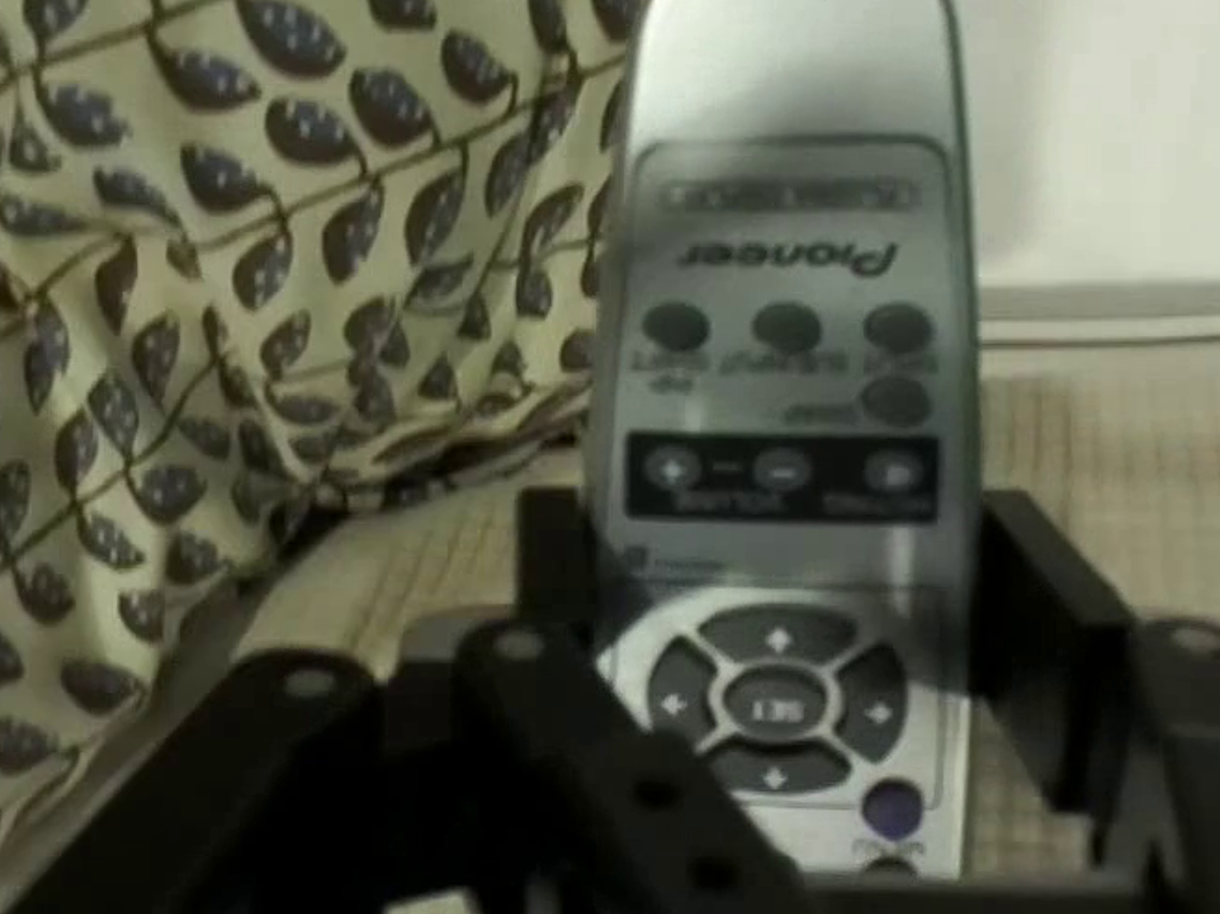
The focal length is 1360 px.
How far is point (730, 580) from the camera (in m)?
0.153
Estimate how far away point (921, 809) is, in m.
0.156
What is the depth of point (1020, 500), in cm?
15.8
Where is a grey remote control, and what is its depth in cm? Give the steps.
Position in the image: (786, 240)
Opposite edges: (593, 377), (977, 392)
Size in pixels = sqrt((977 - 593)^2 + (392 - 377)^2) = 384 px
Physical size ≈ 4.2 cm
Distance from the camera = focal length * physical size / size in pixels = 1360 * 4.2 / 384 = 14.9 cm
